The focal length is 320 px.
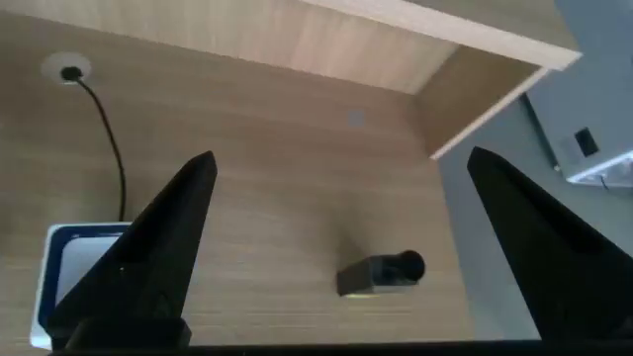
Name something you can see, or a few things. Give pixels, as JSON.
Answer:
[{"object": "grommet", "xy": [67, 70]}]

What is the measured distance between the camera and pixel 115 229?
30.4 cm

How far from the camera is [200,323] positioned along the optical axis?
0.357 meters

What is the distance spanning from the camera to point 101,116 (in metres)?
0.402

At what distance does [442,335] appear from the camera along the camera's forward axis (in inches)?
17.50
